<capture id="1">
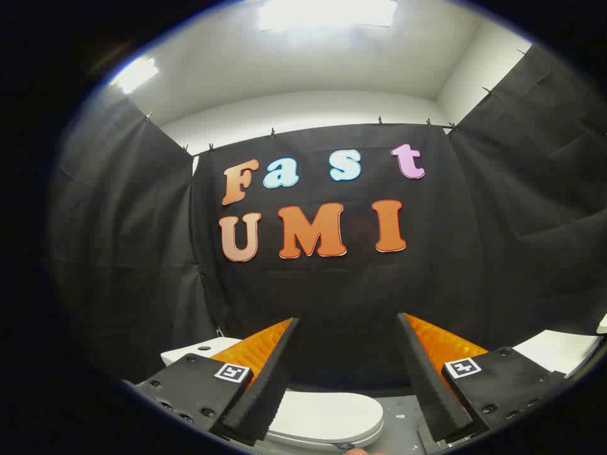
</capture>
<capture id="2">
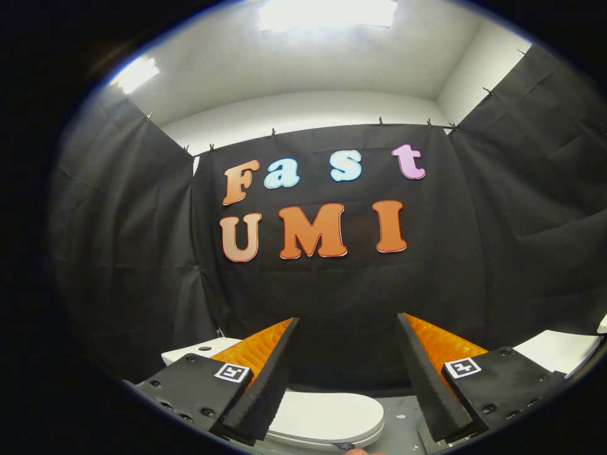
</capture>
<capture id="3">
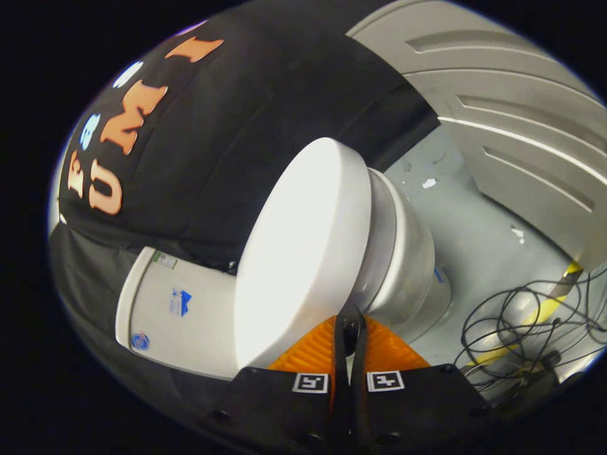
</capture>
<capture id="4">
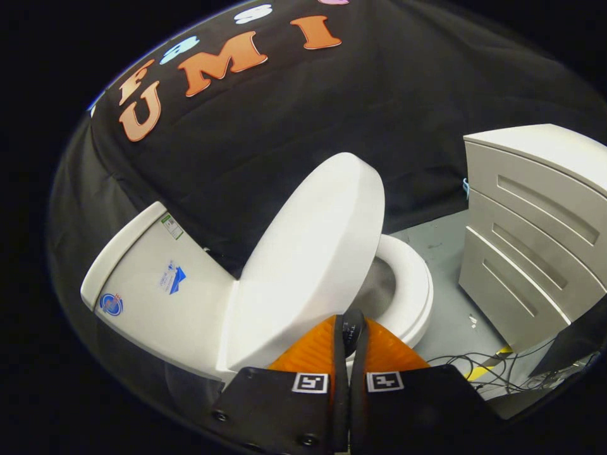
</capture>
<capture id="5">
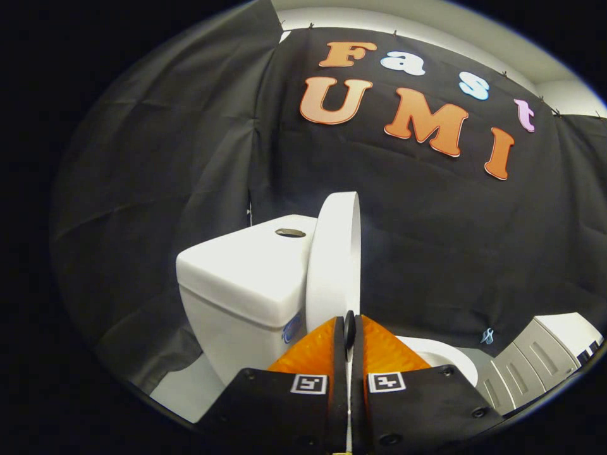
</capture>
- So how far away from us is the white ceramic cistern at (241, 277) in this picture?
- 0.18 m
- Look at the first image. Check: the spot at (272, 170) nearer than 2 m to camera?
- yes
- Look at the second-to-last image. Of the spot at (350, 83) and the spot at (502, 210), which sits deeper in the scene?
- the spot at (350, 83)
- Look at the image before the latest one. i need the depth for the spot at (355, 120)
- 0.78 m
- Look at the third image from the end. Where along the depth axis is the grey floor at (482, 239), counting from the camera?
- 0.41 m
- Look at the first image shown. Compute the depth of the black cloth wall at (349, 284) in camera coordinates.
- 1.10 m
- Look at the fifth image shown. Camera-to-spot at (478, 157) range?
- 0.71 m
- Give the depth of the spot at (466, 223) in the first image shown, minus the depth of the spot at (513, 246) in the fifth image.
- 0.28 m
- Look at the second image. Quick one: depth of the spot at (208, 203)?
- 1.55 m
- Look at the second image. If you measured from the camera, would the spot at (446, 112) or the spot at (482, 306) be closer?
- the spot at (482, 306)
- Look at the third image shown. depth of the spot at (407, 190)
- 0.71 m
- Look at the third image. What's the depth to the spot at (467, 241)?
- 0.45 m
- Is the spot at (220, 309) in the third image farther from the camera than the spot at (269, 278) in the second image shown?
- no
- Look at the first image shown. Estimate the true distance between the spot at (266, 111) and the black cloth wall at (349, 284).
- 2.14 m
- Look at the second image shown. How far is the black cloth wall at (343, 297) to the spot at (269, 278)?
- 0.47 m
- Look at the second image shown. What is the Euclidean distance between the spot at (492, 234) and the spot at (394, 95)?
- 2.29 m
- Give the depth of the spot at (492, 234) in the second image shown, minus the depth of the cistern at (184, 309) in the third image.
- 0.46 m
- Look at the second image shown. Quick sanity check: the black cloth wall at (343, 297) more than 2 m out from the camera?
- no
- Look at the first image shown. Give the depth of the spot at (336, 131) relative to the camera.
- 1.45 m
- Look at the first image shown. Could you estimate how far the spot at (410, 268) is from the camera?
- 1.03 m
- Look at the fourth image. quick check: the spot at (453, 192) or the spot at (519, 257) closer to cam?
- the spot at (519, 257)
